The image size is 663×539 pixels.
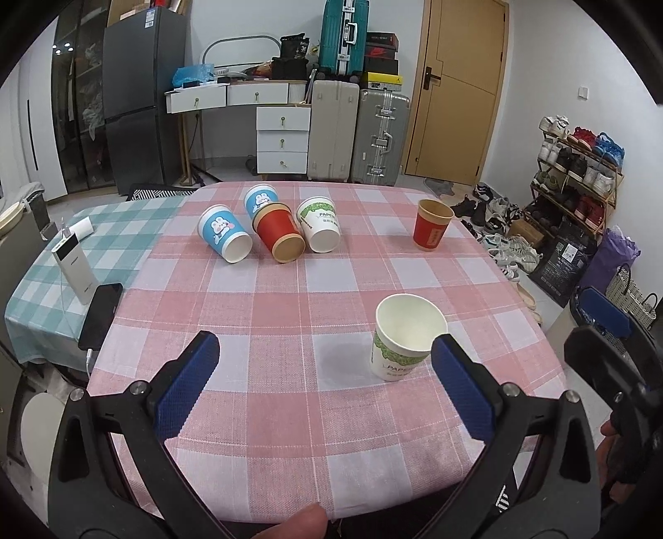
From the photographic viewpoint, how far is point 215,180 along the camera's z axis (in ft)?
5.870

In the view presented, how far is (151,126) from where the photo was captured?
1.302m

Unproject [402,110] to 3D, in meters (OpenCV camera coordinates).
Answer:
(0.525, -1.023, 1.455)

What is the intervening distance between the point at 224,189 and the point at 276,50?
5.513 feet

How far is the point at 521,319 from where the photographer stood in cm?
34.8

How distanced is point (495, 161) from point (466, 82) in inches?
36.85

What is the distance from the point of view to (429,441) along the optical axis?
0.676ft

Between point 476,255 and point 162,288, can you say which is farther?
point 476,255

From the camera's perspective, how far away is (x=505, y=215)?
1.850 metres

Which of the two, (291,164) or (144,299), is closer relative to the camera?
(144,299)

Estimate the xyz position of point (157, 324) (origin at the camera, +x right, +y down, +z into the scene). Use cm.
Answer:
(-22.9, 8.8, 28.8)

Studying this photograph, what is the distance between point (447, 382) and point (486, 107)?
2964 millimetres

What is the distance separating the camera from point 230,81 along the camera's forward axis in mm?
1278

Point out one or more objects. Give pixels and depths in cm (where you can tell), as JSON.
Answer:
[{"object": "power bank", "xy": [73, 268]}, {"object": "white green-print cup", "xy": [320, 230], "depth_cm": 41.0}, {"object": "pink checked table", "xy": [290, 299], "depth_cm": 35.6}, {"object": "black phone", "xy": [102, 315]}, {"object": "red cup", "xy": [280, 237], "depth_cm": 38.5}, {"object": "blue rabbit cup", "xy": [224, 239], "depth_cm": 37.1}]

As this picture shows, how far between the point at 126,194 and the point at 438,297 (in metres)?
2.245

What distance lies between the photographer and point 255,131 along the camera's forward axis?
191.2cm

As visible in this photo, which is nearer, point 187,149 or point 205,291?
point 205,291

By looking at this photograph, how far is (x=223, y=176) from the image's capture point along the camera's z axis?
74.02 inches
